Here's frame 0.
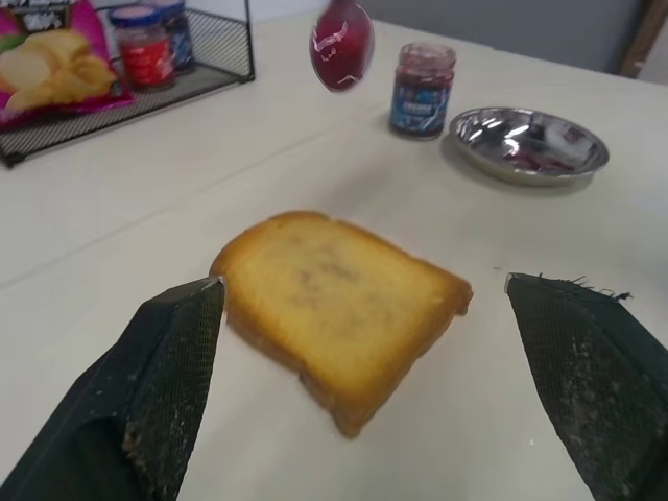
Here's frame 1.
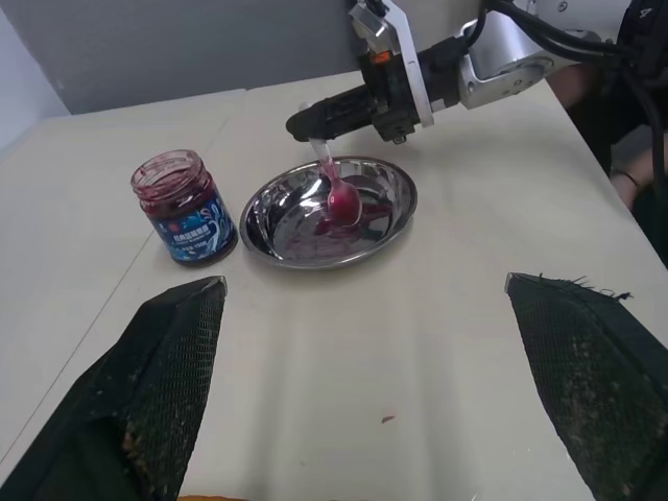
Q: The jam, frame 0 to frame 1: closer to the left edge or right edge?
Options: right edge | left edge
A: left edge
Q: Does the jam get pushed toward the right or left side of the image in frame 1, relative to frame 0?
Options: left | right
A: left
